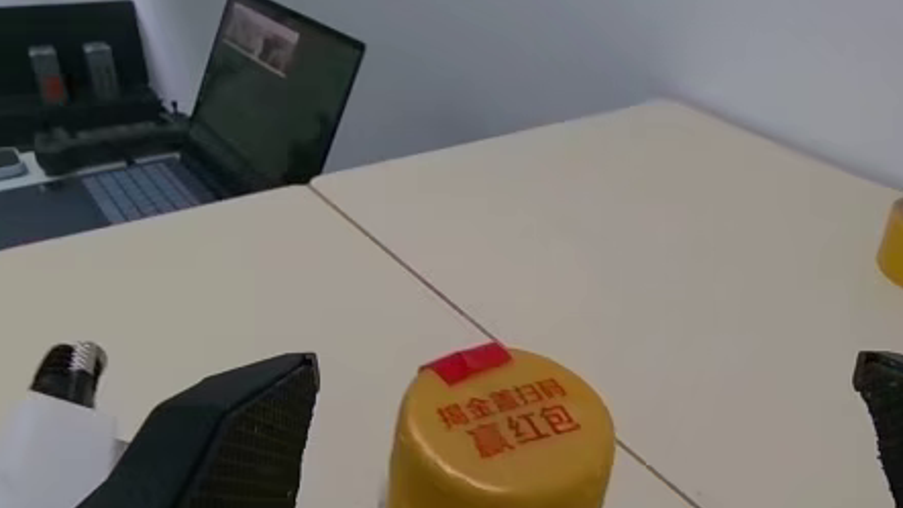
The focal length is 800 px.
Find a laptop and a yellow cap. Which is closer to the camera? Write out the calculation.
Laptop: at (282, 72), depth ≈ 82.0 cm
Yellow cap: at (504, 443), depth ≈ 9.9 cm
Compare the depths: 9.9 < 82.0
Answer: yellow cap
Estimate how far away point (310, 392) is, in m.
0.100
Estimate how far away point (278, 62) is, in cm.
81.9
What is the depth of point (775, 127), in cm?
70.7
